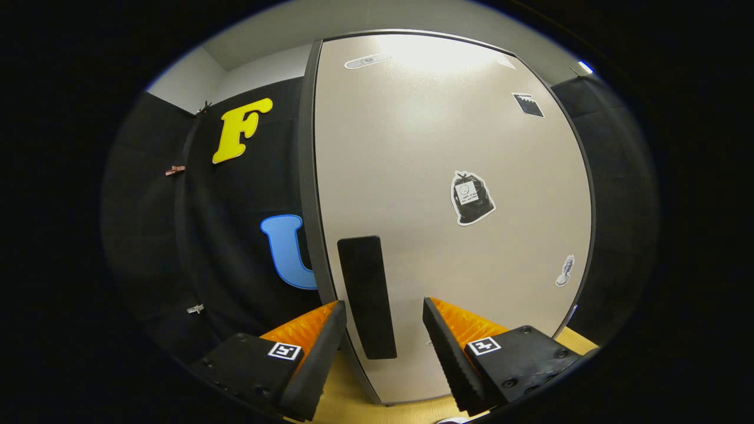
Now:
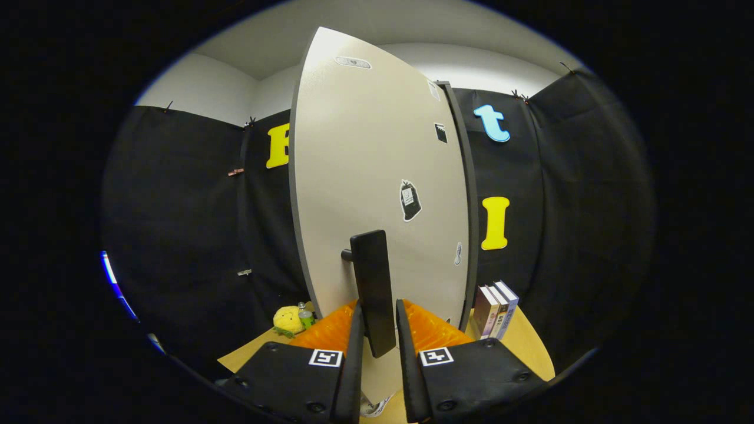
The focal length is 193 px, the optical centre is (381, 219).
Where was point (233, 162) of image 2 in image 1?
[175, 157]
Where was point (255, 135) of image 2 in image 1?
[205, 122]
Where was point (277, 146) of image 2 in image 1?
[230, 133]
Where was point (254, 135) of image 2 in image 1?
[204, 122]
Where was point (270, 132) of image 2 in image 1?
[224, 116]
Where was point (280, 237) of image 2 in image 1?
[230, 260]
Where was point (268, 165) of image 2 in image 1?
[215, 159]
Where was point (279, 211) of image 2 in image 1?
[226, 223]
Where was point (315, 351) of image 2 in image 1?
on the gripper
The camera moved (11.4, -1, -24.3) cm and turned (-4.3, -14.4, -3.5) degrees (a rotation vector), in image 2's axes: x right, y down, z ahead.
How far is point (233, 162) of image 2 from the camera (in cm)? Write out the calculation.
In image 1: (175, 157)
Lens distortion: too large to triangulate
Depth ≈ 87.0 cm
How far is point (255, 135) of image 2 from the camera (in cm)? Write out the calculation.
In image 1: (205, 122)
Lens distortion: too large to triangulate
Depth ≈ 90.4 cm
